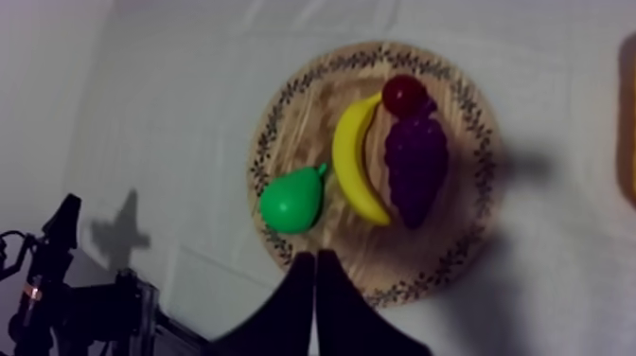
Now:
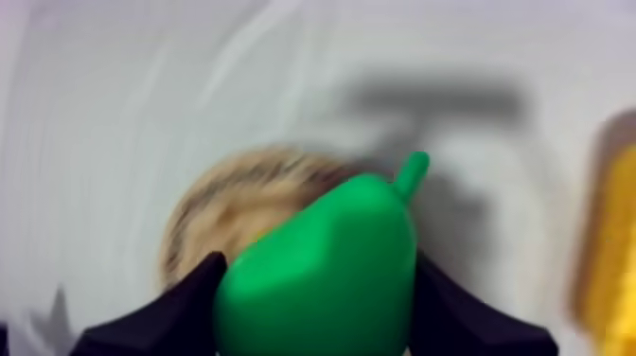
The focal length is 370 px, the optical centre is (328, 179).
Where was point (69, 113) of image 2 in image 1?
[171, 37]
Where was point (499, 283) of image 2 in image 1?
[554, 153]
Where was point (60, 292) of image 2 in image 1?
[132, 198]
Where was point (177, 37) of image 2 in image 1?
out of view
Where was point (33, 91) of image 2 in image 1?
[131, 26]
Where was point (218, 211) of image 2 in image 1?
[316, 96]
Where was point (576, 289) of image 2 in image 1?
[620, 165]
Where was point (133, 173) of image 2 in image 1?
[235, 76]
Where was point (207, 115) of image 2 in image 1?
[312, 26]
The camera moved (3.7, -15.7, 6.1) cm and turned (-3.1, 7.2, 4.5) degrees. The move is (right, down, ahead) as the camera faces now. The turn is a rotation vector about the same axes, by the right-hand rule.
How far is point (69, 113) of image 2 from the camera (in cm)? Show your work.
In image 1: (171, 37)
Lens distortion: too large to triangulate
Estimated depth ≈ 47.8 cm
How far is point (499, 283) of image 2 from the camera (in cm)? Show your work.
In image 1: (554, 153)
Lens distortion: too large to triangulate
Estimated depth ≈ 29.8 cm
